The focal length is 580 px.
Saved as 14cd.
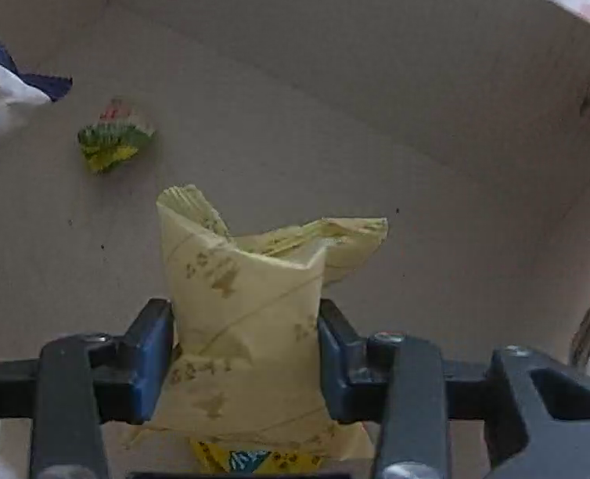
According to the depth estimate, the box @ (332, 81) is 263 mm from the camera.
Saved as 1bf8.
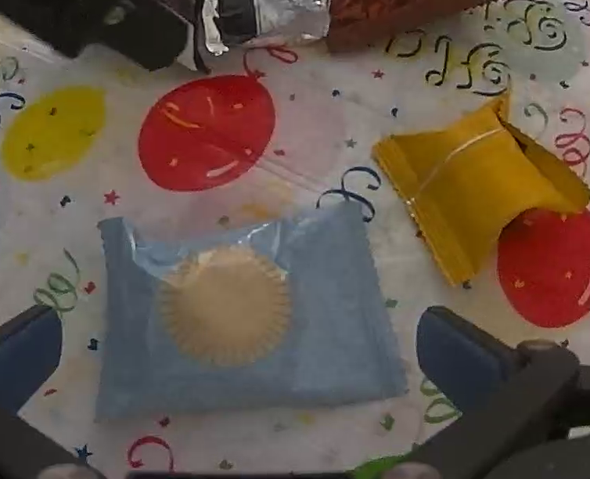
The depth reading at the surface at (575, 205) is 170 mm.
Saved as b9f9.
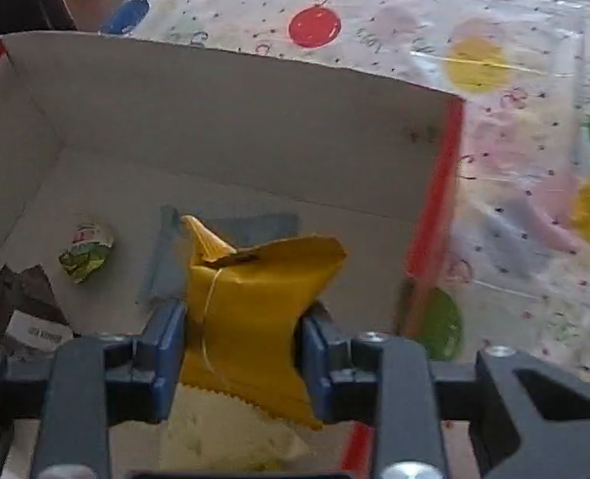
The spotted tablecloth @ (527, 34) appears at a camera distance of 390 mm.
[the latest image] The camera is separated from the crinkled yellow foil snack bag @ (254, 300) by 141 mm.
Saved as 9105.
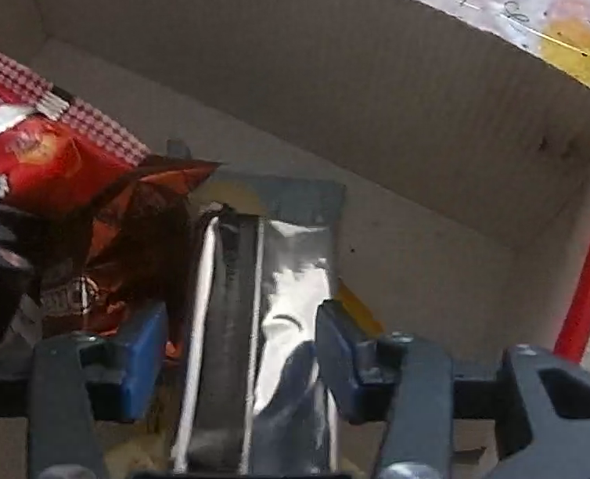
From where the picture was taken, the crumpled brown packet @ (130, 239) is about 181 mm away.
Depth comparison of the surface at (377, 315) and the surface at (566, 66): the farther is the surface at (566, 66).
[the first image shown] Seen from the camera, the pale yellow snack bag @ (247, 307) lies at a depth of 130 mm.
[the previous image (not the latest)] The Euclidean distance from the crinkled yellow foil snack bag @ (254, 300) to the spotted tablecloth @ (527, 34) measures 351 mm.
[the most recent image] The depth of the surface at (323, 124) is 242 mm.
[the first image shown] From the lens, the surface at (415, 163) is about 265 mm away.
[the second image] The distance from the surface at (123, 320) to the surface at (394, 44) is 143 mm.
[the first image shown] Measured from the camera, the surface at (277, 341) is 128 mm away.
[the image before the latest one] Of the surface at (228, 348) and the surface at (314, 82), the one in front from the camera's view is the surface at (228, 348).
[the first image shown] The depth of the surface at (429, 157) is 266 mm.
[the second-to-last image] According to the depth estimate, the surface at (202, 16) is 453 mm from the camera.
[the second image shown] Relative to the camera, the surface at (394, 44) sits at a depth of 216 mm.
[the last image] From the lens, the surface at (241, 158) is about 263 mm away.
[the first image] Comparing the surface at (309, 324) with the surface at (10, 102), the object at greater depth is the surface at (10, 102).
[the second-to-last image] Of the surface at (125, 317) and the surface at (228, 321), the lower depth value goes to the surface at (228, 321).
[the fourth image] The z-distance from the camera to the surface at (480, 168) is 213 mm.
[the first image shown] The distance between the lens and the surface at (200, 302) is 133 mm.
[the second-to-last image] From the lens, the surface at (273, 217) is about 337 mm away.
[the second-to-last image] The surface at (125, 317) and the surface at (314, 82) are 167 mm apart.
